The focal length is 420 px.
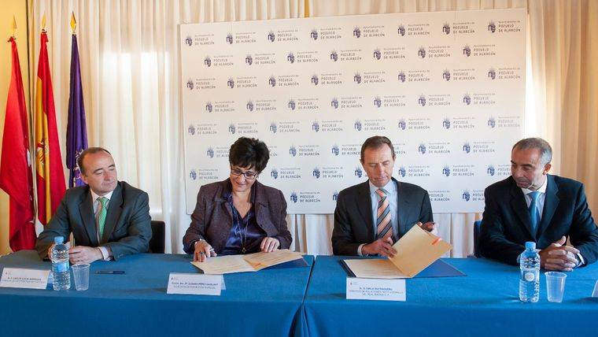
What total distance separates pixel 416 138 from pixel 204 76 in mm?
2219

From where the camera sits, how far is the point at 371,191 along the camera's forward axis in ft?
8.96

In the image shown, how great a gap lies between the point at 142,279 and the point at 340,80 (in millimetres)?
2796

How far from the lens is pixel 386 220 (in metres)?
2.66

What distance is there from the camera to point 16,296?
1.74 metres

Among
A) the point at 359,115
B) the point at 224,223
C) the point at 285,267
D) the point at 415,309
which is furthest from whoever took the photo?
the point at 359,115

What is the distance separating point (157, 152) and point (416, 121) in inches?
106

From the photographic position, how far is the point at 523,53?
3932 millimetres

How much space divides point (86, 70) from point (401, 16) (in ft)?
10.8

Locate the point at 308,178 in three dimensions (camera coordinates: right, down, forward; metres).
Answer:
(0.09, 0.10, 4.23)

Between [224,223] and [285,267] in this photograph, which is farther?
[224,223]

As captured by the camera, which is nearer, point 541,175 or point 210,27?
point 541,175

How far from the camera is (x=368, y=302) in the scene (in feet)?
5.24

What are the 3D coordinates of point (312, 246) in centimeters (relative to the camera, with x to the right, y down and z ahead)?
(14, 81, 432)

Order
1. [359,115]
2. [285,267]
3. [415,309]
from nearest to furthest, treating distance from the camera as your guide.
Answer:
[415,309] → [285,267] → [359,115]

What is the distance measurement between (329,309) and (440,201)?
9.32 ft

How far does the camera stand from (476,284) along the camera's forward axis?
180 centimetres

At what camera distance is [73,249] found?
2.21 meters

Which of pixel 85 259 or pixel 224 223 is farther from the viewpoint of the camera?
pixel 224 223

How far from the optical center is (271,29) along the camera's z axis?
164 inches

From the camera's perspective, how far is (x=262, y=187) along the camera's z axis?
2.78m

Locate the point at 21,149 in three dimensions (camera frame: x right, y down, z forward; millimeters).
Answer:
(-2722, -189, 4098)

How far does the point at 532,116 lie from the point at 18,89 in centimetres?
507
